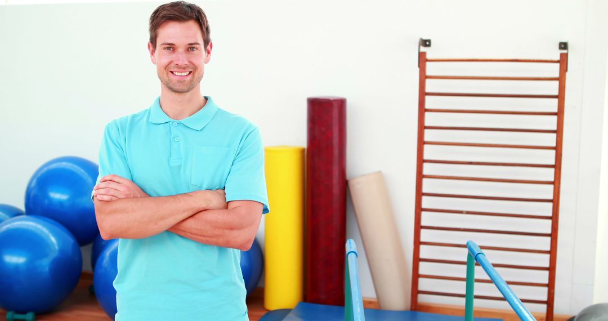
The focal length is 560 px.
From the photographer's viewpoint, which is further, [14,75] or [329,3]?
[14,75]

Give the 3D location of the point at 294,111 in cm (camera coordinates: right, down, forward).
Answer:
(-6, -31, 361)

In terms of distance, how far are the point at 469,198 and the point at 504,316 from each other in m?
0.73

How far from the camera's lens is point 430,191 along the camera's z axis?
3.42m

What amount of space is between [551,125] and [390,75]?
0.96m

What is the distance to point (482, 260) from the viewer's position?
2.09m

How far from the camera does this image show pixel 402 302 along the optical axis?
3.37 m

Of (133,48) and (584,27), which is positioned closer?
(584,27)

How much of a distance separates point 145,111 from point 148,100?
235 centimetres

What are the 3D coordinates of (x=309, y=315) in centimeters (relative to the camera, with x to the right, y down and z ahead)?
(3, 87, 315)

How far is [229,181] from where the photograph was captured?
1526 millimetres

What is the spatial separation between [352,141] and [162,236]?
84.7 inches

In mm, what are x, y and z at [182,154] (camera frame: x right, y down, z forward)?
(-318, -15, 1469)

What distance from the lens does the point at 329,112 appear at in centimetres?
329

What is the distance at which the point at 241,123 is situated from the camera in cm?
156

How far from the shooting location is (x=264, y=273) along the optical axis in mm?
3537

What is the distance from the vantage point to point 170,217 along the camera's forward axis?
146cm

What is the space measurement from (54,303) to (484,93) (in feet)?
9.01

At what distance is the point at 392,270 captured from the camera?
11.0 ft

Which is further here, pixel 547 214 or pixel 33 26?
pixel 33 26

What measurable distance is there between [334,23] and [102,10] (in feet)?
5.30
